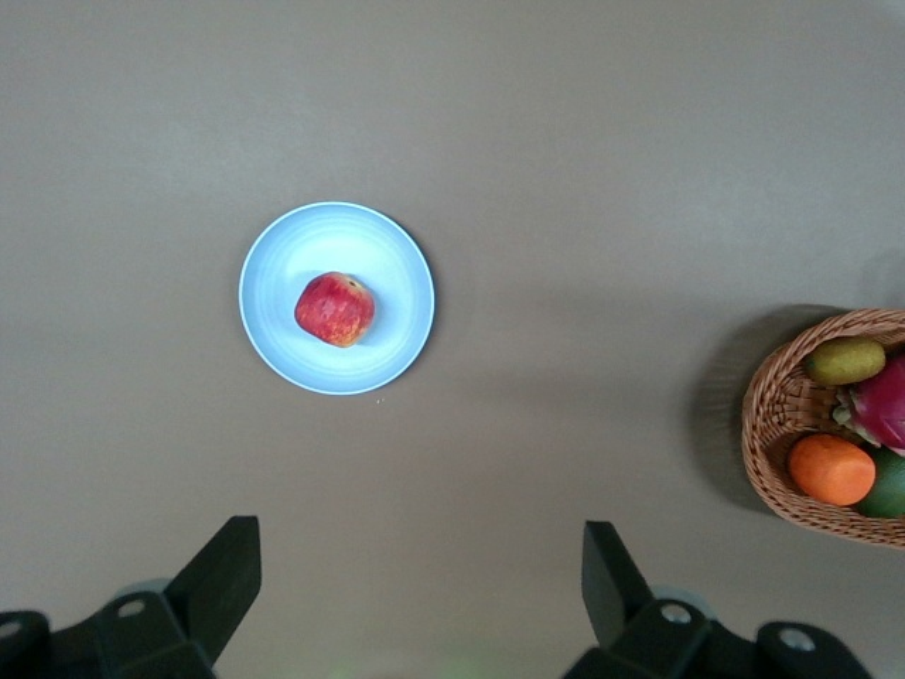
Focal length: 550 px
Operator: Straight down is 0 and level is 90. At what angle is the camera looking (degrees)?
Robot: 11 deg
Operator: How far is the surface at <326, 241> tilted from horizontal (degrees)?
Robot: 7 deg
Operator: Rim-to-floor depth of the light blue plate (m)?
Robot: 0.017 m
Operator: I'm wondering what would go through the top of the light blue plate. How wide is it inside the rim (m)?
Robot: 0.189 m
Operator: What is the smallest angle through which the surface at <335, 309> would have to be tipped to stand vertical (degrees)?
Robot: 74 deg
